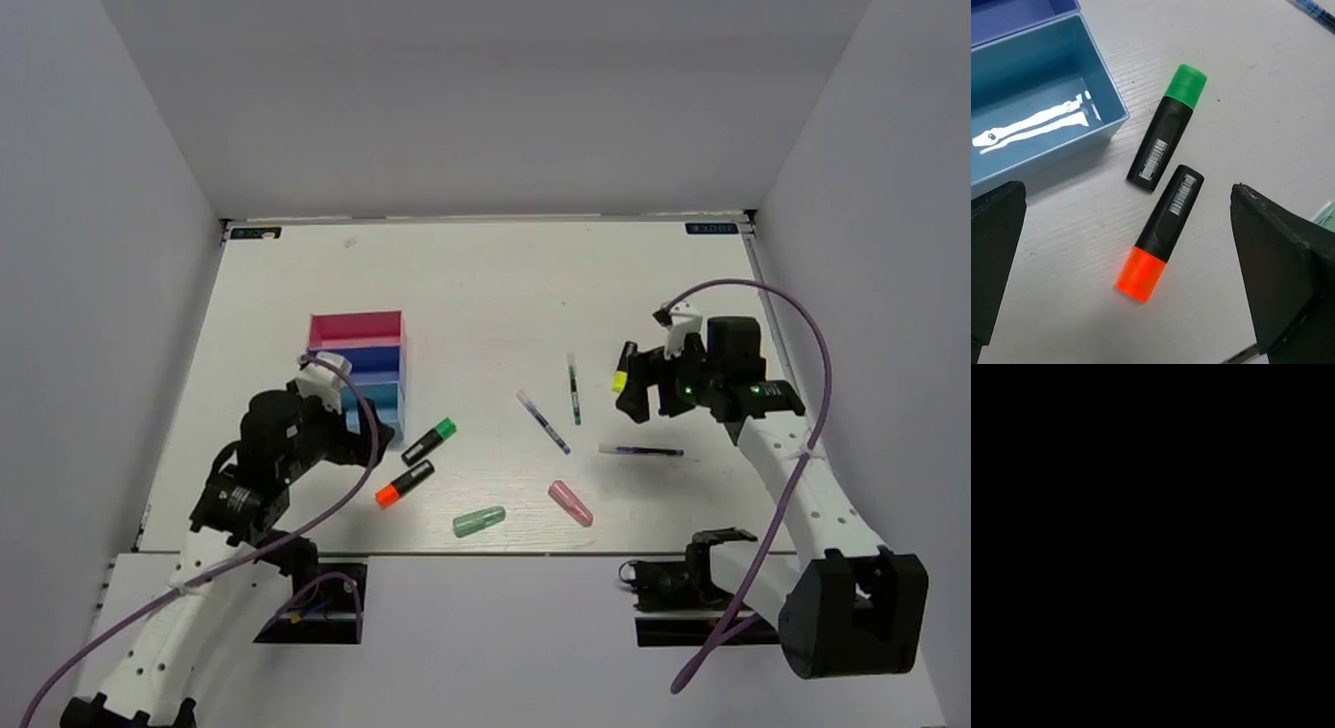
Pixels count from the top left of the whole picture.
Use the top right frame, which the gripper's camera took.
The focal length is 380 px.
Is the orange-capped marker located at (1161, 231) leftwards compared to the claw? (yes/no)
no
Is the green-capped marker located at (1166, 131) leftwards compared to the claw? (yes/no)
no
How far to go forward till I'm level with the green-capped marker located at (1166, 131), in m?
0.12 meters
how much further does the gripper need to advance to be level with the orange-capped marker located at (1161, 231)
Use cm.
5 centimeters
